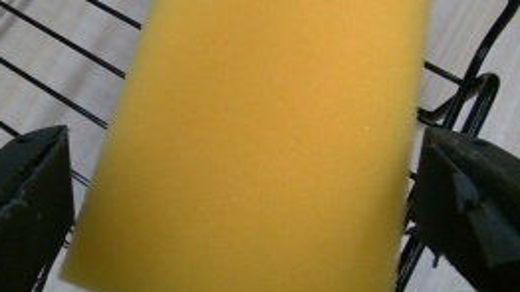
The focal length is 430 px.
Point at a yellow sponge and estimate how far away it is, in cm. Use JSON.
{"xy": [237, 231], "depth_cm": 8.5}
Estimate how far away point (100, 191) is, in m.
0.09
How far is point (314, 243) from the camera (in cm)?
8.3
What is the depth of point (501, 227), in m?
0.07
